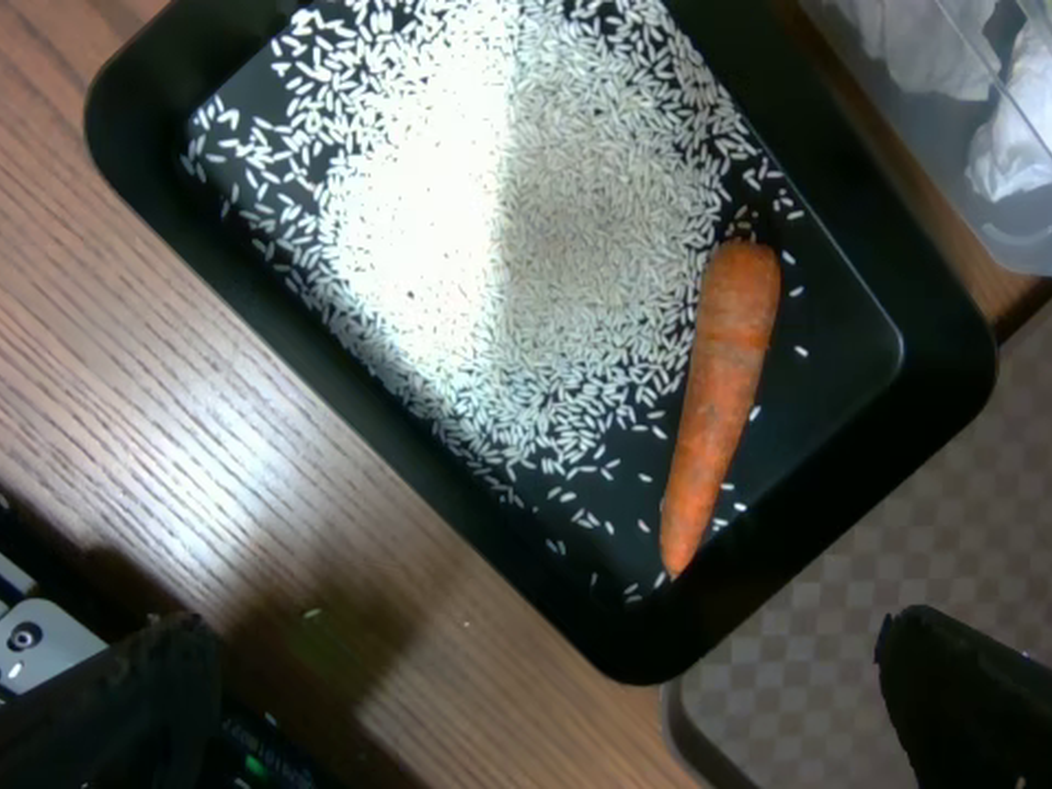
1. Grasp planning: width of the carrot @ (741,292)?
2.4 cm
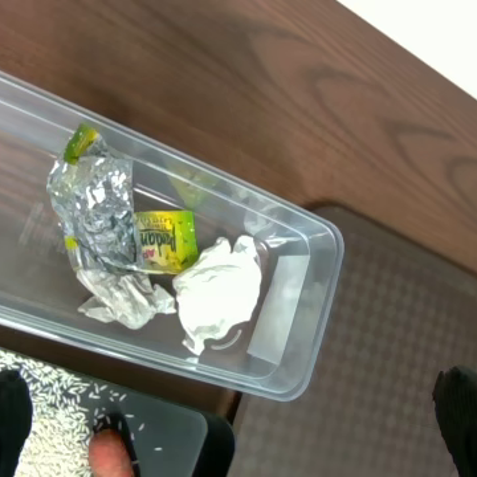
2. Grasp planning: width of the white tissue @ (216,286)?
6.3 cm
